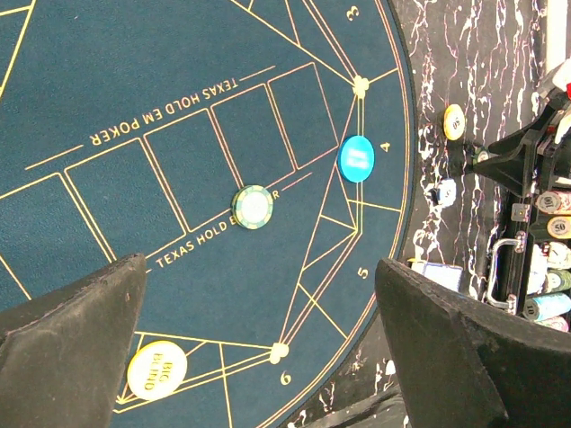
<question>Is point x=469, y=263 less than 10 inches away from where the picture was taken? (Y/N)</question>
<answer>N.</answer>
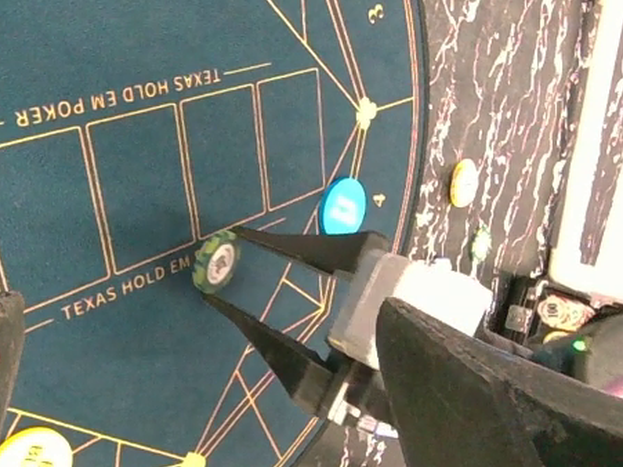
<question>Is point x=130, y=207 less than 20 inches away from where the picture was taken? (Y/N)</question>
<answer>Y.</answer>
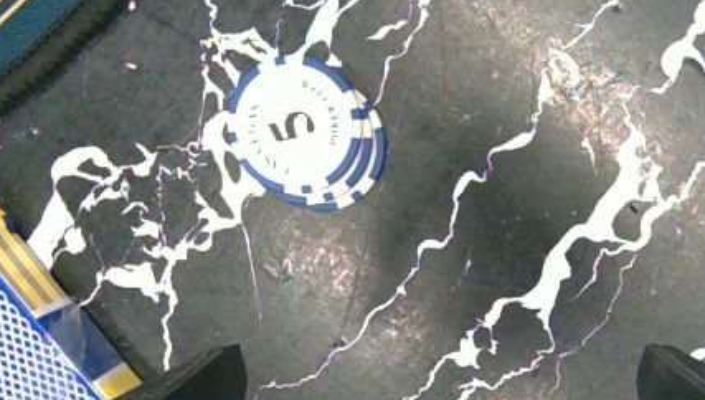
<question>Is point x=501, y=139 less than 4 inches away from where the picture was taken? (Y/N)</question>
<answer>N.</answer>
